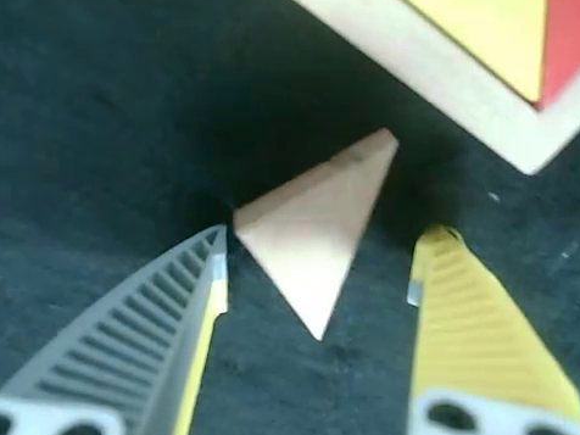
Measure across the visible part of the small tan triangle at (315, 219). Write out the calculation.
Actual span ~ 2.5 cm
Edges: (258, 197), (361, 238)
Span in the image = sqrt((361 - 258)**2 + (238 - 197)**2) = 111 px
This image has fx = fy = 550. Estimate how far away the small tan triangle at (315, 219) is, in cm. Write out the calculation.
Distance = focal length * actual span / span in the image = 550 * 2.5 / 111 = 12.4 cm
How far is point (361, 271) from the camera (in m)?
0.126
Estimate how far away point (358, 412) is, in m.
0.147
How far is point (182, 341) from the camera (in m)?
0.092
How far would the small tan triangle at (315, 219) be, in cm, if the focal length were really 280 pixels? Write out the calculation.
Distance = focal length * actual span / span in the image = 280 * 2.5 / 111 = 6.3 cm
